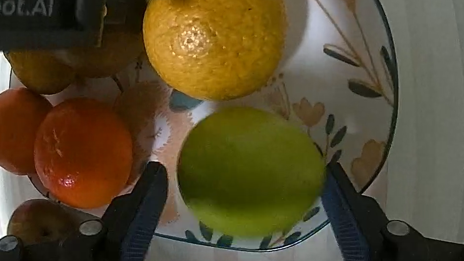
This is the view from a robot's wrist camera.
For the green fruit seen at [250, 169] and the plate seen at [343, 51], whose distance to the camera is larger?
The plate
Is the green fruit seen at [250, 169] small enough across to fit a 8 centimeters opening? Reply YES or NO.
YES
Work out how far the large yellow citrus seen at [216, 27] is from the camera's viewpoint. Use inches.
About 3.9 inches
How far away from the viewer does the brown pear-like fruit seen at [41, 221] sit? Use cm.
About 16.8 centimeters
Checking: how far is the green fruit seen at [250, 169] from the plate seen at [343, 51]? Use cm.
About 7.3 centimeters
